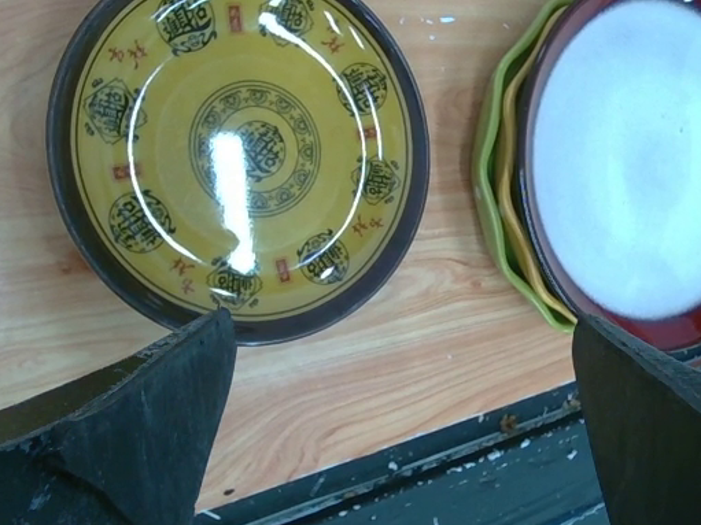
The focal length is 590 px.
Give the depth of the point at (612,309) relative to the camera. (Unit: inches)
Estimated at 11.9 in.

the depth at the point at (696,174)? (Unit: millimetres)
Roughly 315 mm from the viewpoint.

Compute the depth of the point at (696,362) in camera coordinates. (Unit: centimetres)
Close to 41.9 cm.

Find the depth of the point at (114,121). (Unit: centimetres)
It's 21.8 cm away.

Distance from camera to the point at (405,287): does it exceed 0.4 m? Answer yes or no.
no

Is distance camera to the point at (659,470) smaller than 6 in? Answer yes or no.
yes

